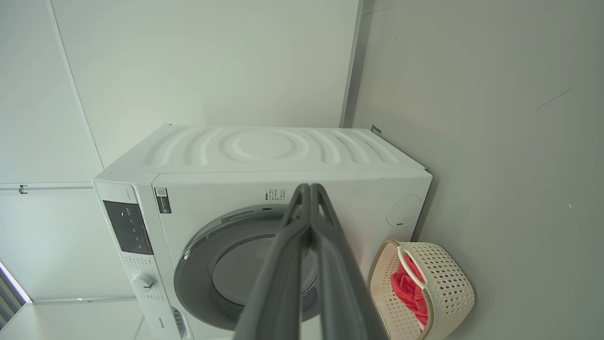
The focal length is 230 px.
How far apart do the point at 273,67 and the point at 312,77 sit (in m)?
0.125

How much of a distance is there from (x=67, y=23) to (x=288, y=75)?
592 millimetres

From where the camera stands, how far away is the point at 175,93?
2.261ft

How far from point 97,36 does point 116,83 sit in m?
0.125

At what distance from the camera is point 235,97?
2.312ft

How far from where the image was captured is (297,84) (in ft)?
2.327

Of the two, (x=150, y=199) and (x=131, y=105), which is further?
(x=131, y=105)

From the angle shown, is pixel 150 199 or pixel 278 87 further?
pixel 278 87

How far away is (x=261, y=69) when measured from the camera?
66.8 cm

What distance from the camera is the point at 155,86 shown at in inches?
26.60

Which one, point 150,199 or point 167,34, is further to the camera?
point 167,34

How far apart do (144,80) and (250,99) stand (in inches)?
12.15

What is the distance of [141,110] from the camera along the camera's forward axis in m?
0.709

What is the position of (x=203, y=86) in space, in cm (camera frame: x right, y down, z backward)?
(-28.2, -24.1, -67.8)

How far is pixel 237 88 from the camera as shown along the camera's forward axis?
68.1 cm

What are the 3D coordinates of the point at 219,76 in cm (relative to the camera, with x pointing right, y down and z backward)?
(-22.8, -26.2, -65.9)

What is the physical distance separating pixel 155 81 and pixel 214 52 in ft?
0.673

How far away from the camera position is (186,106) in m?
0.708

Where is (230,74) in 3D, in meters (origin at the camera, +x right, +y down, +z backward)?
(-0.196, -0.268, -0.660)

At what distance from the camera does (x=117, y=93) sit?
675 millimetres

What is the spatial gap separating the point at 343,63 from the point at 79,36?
740mm
